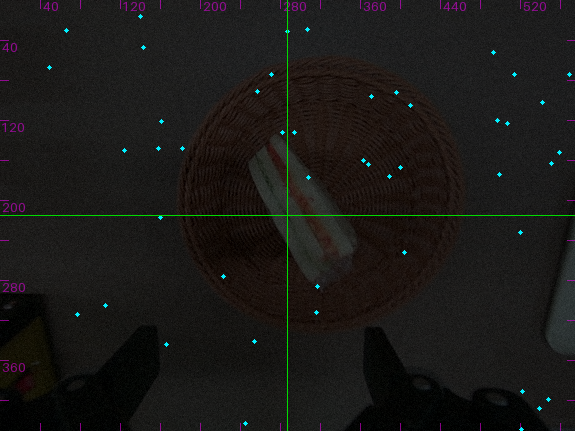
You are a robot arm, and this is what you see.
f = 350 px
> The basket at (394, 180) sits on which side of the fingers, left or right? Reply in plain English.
Easy: right.
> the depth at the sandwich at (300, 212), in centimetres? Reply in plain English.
It's about 31.4 cm away.
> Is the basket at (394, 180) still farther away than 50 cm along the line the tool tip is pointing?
No.
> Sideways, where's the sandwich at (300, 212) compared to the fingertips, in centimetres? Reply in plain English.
2.2 cm right to line up with the sandwich at (300, 212).
